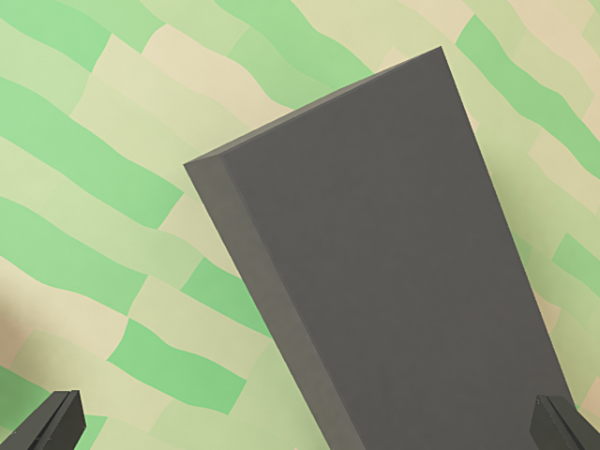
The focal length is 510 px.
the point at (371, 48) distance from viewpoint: 9 in
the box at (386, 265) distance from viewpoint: 6 in
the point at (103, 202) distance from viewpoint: 8 in
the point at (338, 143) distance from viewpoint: 6 in
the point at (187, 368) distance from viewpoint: 9 in
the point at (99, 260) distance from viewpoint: 8 in
